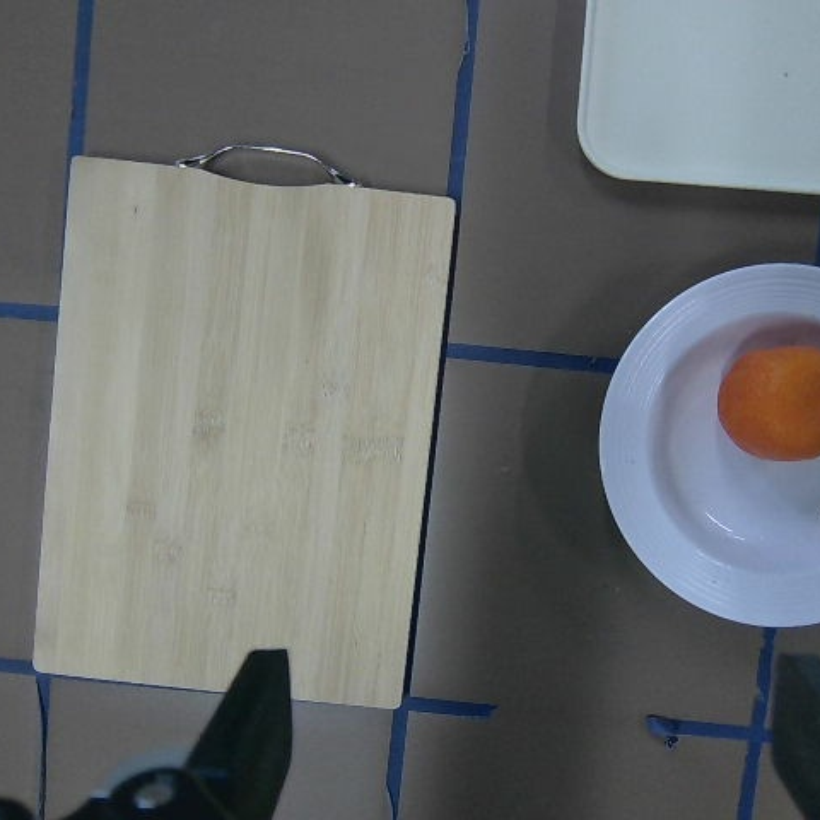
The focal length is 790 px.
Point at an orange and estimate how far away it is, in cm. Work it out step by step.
Pixel: (784, 397)
Endpoints: (786, 347), (786, 460)
Apparent size = 460 - 347 = 113 px
Physical size ~ 6.8 cm
Depth = focal length * physical size / apparent size = 790 * 6.8 / 113 = 47.5 cm
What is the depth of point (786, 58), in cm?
49.9
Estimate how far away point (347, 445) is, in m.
0.517
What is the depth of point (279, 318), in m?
0.511
